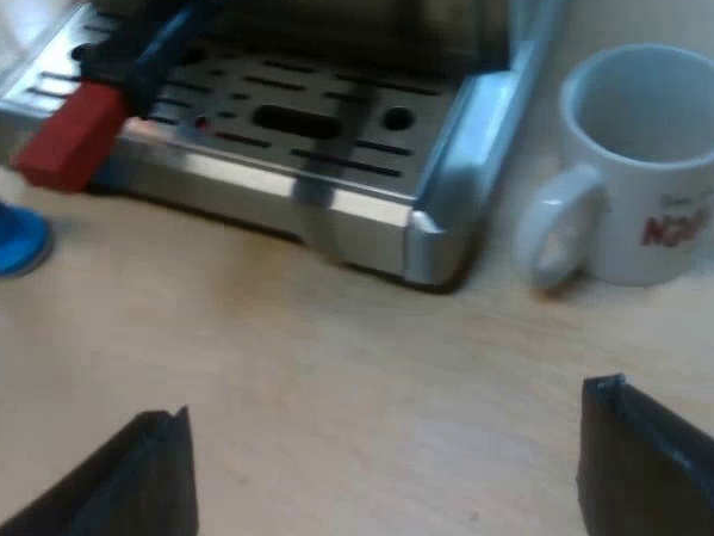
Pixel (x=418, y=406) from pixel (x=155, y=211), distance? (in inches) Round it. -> 9 in
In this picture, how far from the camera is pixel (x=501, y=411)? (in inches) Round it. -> 14 in
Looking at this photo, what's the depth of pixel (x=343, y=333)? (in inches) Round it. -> 16 in
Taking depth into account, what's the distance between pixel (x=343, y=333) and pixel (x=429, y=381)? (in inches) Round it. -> 2 in
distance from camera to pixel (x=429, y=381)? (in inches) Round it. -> 15 in
